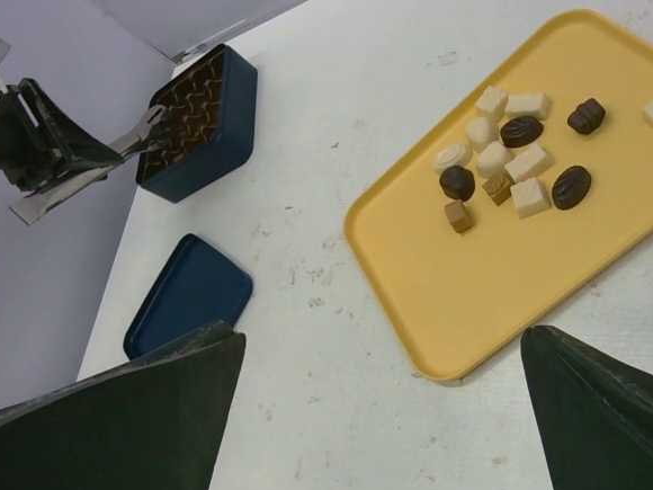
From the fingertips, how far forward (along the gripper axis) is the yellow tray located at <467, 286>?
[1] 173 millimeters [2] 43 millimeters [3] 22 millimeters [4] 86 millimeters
1
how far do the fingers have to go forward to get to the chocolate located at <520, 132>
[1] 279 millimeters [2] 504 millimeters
1
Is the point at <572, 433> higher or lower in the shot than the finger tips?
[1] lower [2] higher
1
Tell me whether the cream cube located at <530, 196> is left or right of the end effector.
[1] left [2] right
2
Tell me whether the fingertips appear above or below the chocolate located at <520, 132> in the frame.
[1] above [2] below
2
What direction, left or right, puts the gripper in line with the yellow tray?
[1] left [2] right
2
